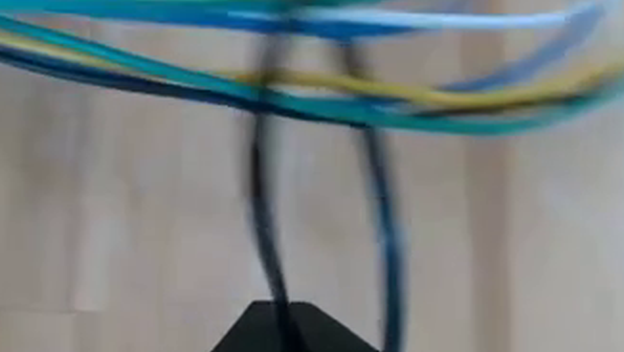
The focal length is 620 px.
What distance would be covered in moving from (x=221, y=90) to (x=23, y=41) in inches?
2.06

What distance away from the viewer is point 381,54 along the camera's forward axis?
0.563ft

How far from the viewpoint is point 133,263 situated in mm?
142

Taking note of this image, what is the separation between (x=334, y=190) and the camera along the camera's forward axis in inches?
6.18

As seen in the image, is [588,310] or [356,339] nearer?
[356,339]

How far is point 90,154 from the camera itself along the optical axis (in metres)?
0.149

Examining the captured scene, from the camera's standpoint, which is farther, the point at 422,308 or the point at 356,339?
the point at 422,308

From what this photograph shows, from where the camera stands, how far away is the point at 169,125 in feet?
0.510

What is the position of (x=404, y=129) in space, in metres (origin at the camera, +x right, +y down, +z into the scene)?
(0.023, -0.012, 0.166)

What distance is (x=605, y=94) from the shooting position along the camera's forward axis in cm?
17.8

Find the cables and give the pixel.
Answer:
(188,10)

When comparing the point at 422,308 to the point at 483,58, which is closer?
the point at 422,308

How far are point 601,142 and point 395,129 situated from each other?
0.054m

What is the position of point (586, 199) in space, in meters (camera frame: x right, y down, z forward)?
(0.068, 0.007, 0.167)

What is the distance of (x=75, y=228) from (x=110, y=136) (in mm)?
25

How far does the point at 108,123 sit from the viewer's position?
0.153 m

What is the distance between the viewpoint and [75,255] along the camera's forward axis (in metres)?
0.140

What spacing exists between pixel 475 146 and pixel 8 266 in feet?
0.394
